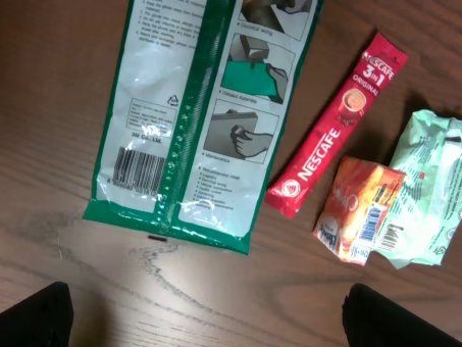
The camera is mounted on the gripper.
tool tip to the green packet at (x=213, y=52), in tool frame
Move 0.6 centimeters right, 5.2 centimeters up and 18.4 centimeters forward.

Determine the axial distance between the fingertips and the small orange sachet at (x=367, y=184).
That'd be 13.8 centimeters.

Give the sideways, vertical and forward/back distances from the fingertips to the red Nescafe stick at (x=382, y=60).
It needs 13.6 centimeters right, 4.6 centimeters up and 19.8 centimeters forward.

hmm, the small orange sachet... left of my hand or right?
I'd say right.

